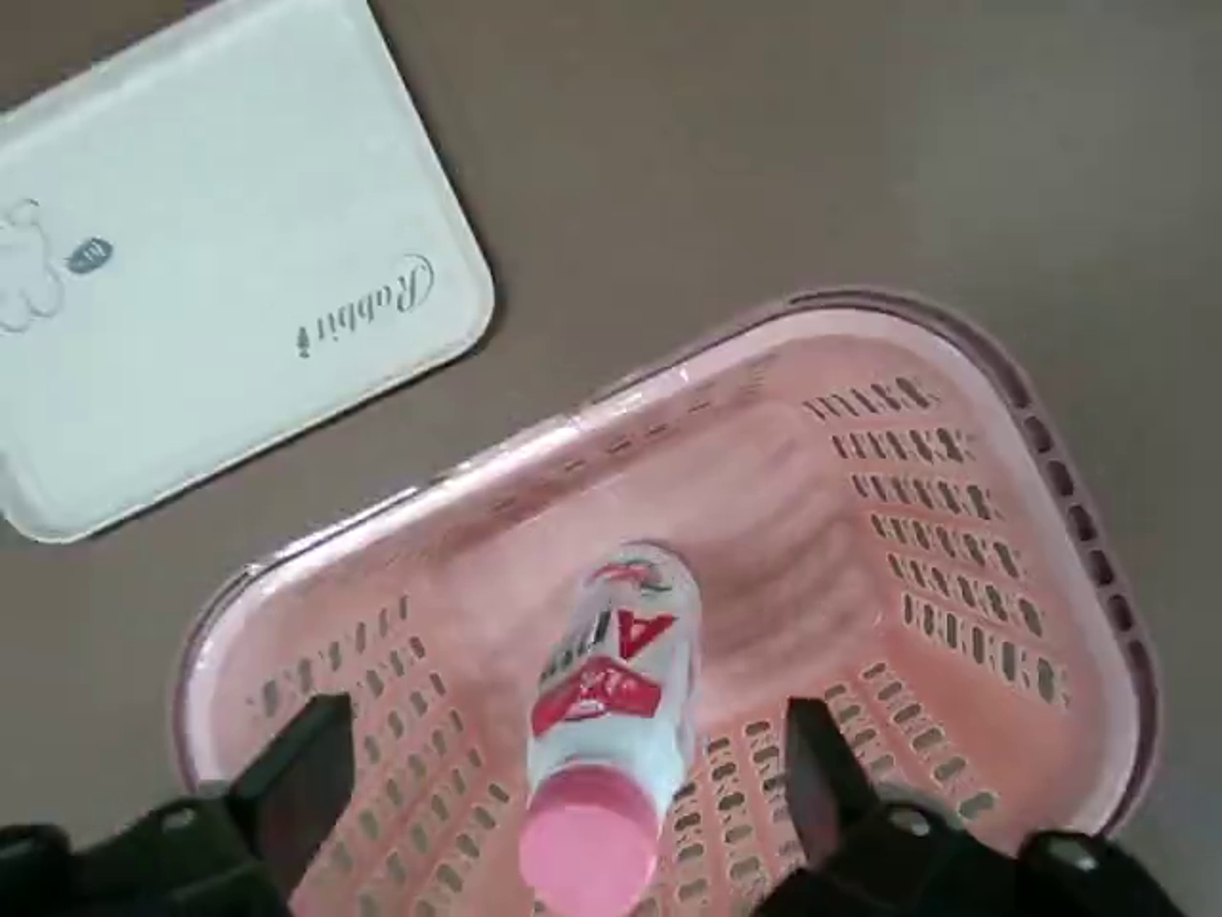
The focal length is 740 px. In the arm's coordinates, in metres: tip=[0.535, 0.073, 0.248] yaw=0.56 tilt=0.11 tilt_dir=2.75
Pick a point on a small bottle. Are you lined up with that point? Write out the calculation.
Small bottle: at (613, 715)
Going straight down, the gripper lands at: (626, 569)
Offset right in the image ≈ 0.005 m
Offset up in the image ≈ -0.017 m
Image right, in the arm's axes = (cos(yaw), sin(yaw)) = (cos(0.56), sin(0.56)) = (0.847, 0.531)
Image up, in the arm's axes = (-sin(yaw), cos(yaw)) = (-0.531, 0.847)
Move = offset right · image right + offset up · image up = 0.005 · (0.847, 0.531) + (-0.017) · (-0.531, 0.847) = (0.013, -0.012) m
Target = tip + move = (0.535, 0.073) + (0.013, -0.012) = (0.548, 0.061) m
Length of the move = √(0.013² + (-0.012)²) = 0.018 m
Lined up (within 0.02 m)? 0.018 < 0.02, so yes
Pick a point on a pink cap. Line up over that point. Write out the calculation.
Pink cap: at (587, 849)
Going straight down, the gripper lands at: (626, 569)
Offset right in the image ≈ 0.001 m
Offset up in the image ≈ -0.034 m
Image right, in the arm's axes = (cos(yaw), sin(yaw)) = (cos(0.56), sin(0.56)) = (0.847, 0.531)
Image up, in the arm's axes = (-sin(yaw), cos(yaw)) = (-0.531, 0.847)
Move = offset right · image right + offset up · image up = 0.001 · (0.847, 0.531) + (-0.034) · (-0.531, 0.847) = (0.019, -0.028) m
Target = tip + move = (0.535, 0.073) + (0.019, -0.028) = (0.554, 0.045) m
Length of the move = √(0.019² + (-0.028)²) = 0.034 m
Lined up to begin with (within 0.02 m)? 0.034 ≥ 0.02, so no
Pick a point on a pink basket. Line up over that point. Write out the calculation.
Pink basket: at (850, 463)
Going straight down, the gripper lands at: (626, 569)
Offset right in the image ≈ 0.106 m
Offset up in the image ≈ 0.045 m
Image right, in the arm's axes = (cos(yaw), sin(yaw)) = (cos(0.56), sin(0.56)) = (0.847, 0.531)
Image up, in the arm's axes = (-sin(yaw), cos(yaw)) = (-0.531, 0.847)
Move = offset right · image right + offset up · image up = 0.106 · (0.847, 0.531) + 0.045 · (-0.531, 0.847) = (0.066, 0.094) m
Target = tip + move = (0.535, 0.073) + (0.066, 0.094) = (0.601, 0.167) m
Length of the move = √(0.066² + 0.094²) = 0.115 m
Lined up to begin with (within 0.02 m)? 0.115 ≥ 0.02, so no
